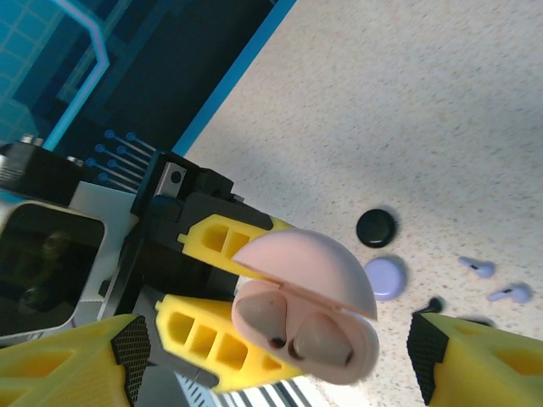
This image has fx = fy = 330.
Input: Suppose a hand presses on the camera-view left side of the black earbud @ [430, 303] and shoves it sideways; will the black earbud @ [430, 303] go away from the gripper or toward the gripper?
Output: away from the gripper
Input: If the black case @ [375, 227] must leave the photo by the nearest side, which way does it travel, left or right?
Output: right
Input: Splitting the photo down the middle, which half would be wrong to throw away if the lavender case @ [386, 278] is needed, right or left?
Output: right
